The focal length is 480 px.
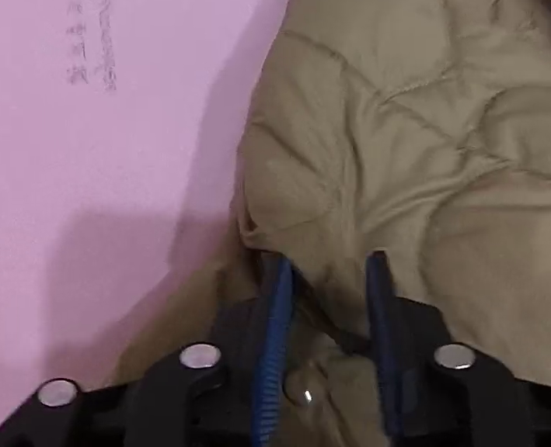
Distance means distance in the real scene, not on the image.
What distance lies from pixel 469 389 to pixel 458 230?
78 mm

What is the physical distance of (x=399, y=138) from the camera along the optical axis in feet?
0.519

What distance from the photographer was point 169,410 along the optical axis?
0.229 feet

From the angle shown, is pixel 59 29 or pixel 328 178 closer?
pixel 328 178

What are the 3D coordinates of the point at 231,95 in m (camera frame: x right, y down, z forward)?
(-0.021, -0.058, 0.213)

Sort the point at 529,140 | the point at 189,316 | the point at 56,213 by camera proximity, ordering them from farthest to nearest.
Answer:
1. the point at 56,213
2. the point at 529,140
3. the point at 189,316

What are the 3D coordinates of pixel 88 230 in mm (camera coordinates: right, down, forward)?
(-74, 5, 181)

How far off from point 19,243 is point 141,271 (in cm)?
5.4

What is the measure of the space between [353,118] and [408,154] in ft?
0.074

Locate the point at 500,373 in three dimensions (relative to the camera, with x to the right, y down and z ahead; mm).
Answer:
(37, 27, 72)

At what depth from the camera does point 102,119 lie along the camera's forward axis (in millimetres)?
203

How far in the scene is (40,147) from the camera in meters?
0.194

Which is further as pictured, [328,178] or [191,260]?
[191,260]

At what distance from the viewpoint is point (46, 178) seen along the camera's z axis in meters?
0.188

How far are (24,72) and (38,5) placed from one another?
0.050 metres

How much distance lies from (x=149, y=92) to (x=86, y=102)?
31 mm

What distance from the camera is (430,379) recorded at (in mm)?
78

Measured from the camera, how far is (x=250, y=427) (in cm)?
7.2

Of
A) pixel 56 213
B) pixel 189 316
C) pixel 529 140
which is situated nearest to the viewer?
pixel 189 316

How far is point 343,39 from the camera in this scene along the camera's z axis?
0.557 ft

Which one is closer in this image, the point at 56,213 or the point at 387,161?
the point at 387,161

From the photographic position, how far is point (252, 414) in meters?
0.074

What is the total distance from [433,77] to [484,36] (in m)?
0.046
